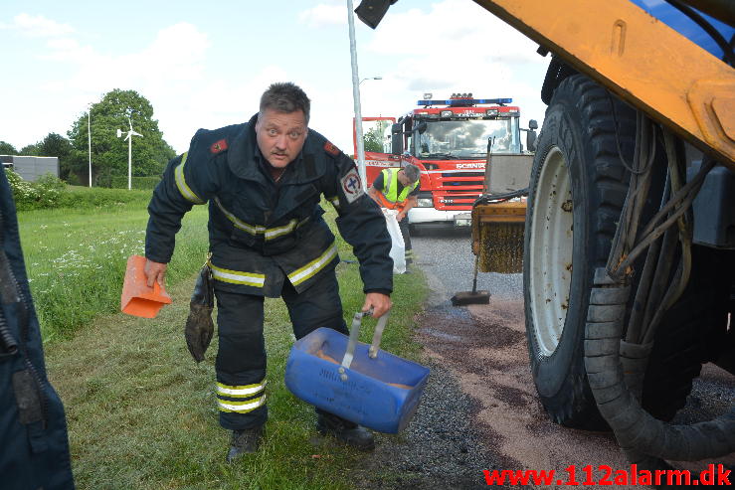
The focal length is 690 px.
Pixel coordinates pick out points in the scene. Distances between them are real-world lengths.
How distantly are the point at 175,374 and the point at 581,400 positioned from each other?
274 cm

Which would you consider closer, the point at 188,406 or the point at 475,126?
the point at 188,406

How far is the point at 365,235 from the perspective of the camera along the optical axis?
3.21 meters

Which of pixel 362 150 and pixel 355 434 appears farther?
pixel 362 150

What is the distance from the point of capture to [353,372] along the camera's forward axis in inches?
107

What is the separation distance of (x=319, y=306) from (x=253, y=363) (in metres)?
0.42

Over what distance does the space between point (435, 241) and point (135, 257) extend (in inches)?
429

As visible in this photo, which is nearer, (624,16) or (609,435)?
(624,16)

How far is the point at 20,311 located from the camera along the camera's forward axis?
5.39ft

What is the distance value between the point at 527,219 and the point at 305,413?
5.12ft

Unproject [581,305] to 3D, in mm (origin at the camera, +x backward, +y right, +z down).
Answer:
(-2422, 755, 214)

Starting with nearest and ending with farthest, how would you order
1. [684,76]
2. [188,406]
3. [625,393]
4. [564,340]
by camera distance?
[684,76]
[625,393]
[564,340]
[188,406]

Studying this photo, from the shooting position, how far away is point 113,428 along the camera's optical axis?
11.5 feet

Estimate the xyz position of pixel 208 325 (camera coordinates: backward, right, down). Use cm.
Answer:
(-339, -79, 40)

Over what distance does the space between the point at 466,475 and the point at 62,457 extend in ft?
5.42

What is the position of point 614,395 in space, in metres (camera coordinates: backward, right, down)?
(-1.90, 0.68, 0.42)

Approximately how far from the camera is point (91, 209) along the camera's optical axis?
33.4m

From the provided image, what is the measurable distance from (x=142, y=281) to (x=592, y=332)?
80.3 inches

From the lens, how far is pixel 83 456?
316 cm

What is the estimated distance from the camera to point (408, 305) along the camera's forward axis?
21.3 feet

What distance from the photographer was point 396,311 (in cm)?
618

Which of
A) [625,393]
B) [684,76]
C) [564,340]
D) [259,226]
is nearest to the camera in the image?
[684,76]

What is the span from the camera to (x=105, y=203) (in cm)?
3675
